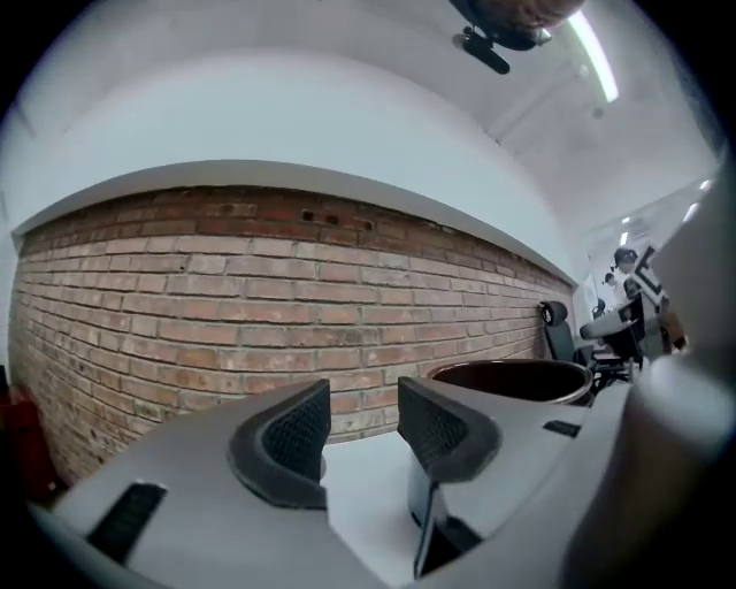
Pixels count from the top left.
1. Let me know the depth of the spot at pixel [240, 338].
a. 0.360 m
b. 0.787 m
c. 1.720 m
a.
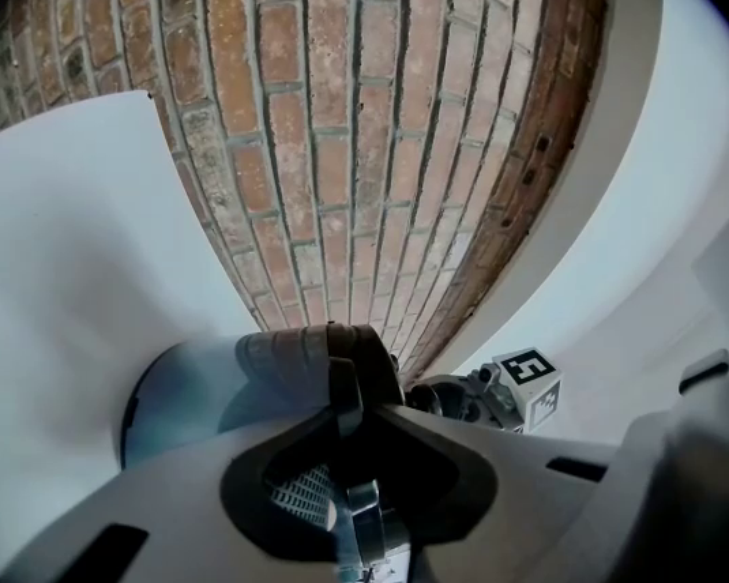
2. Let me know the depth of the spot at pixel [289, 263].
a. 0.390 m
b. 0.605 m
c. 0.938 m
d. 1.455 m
a.
